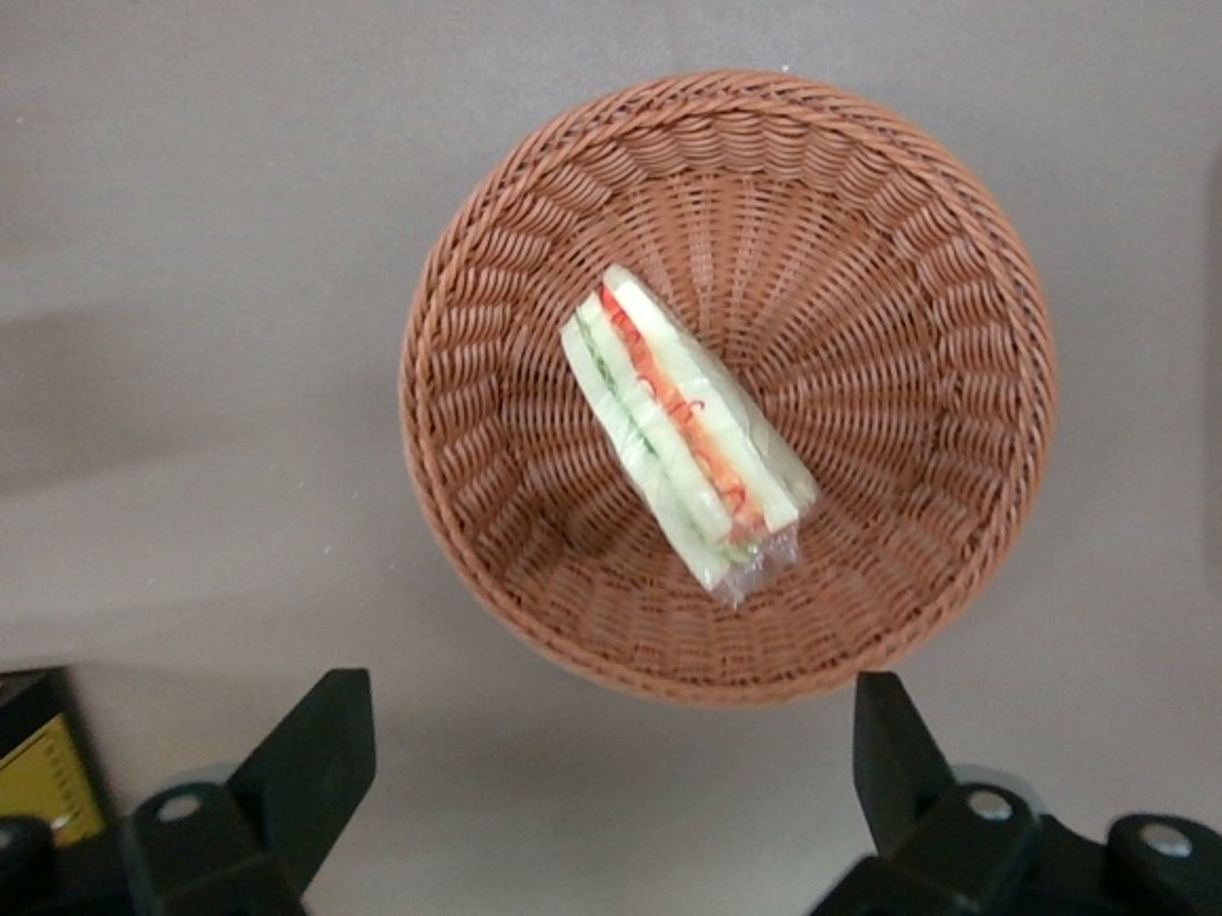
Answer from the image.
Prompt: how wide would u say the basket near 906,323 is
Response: around 29 centimetres

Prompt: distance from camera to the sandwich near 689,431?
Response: around 32 centimetres

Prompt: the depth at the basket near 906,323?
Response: around 39 centimetres

